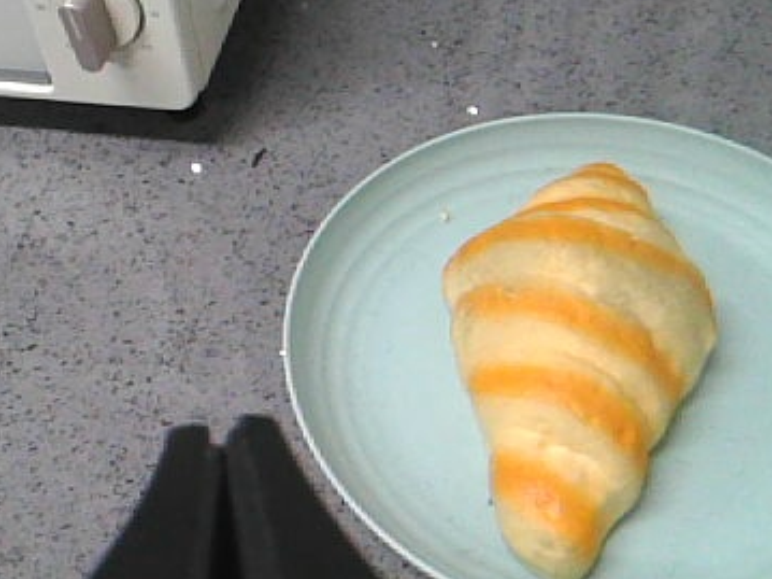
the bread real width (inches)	3.0
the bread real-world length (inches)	4.3
